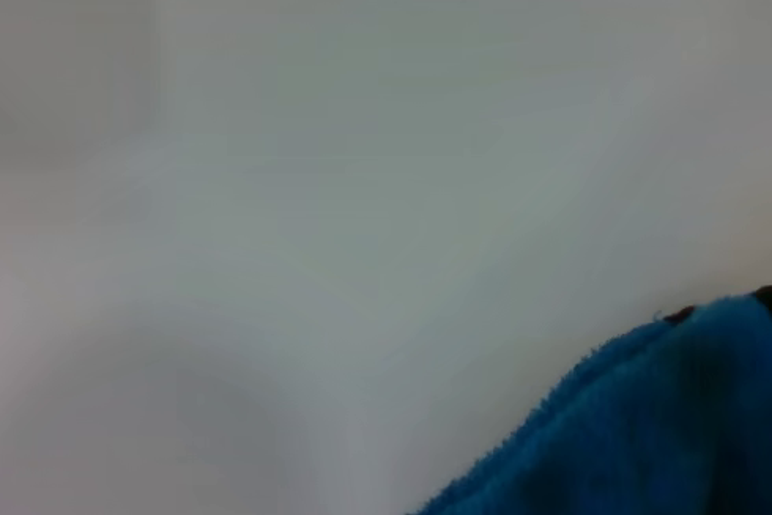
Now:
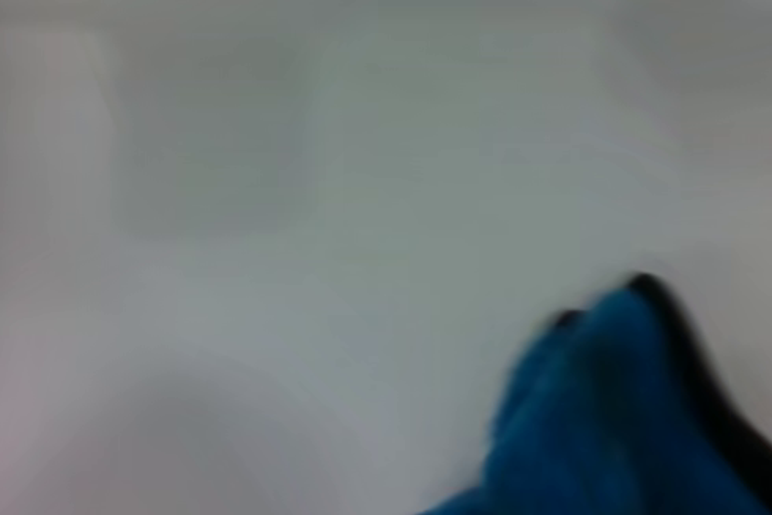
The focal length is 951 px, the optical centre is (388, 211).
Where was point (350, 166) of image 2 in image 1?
[308, 95]
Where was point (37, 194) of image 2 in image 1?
out of view
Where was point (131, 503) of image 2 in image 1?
[112, 454]
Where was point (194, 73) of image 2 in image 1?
[132, 0]
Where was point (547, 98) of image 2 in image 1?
[514, 8]
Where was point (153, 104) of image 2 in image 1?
[92, 38]
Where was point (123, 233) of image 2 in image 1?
[75, 180]
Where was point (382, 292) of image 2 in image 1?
[351, 226]
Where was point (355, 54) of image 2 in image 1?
out of view
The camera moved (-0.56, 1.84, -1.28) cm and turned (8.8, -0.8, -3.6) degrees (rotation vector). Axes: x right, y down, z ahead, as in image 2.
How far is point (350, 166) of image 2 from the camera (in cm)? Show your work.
Same point in image 1: (308, 95)
Lens distortion: small
Without the rotation = (308, 95) rotated by (-8.8, 0.8, 3.6) degrees = (325, 237)
Parallax in y = 237 - 166 = 71 px
Pixels from centre = 237 - 211 = 26 px
Depth = (focal length * move down - pixels from centre * move ahead) / parallax = (951 * 1.84 - 26 * (-1.28)) / 71 = (1749.84 - (-33.28)) / 71 = 1783.12 / 71 = 25.1 cm
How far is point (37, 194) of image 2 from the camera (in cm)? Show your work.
Same point in image 1: out of view, so can't triangulate
Estimated depth: about 25.4 cm
